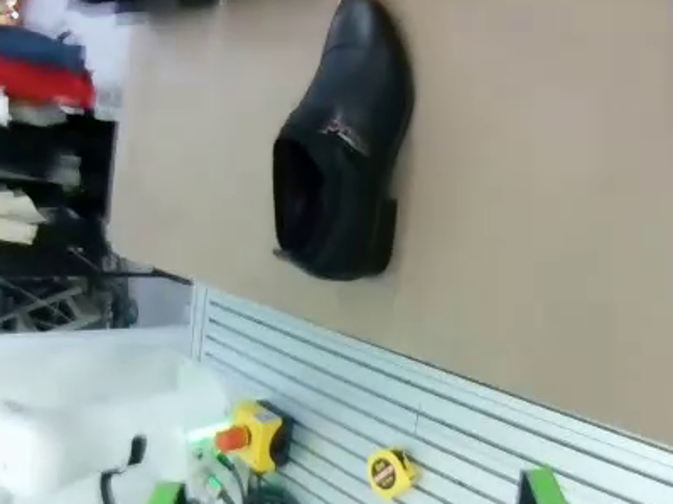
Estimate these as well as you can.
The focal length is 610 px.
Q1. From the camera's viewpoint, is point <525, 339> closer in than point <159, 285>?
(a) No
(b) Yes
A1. b

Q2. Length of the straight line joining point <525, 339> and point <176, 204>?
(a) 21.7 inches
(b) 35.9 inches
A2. a

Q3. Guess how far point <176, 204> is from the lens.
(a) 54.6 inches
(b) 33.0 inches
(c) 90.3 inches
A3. b

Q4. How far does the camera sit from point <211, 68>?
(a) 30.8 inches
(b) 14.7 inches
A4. a

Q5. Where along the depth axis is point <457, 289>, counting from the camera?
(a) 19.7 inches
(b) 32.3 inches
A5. a

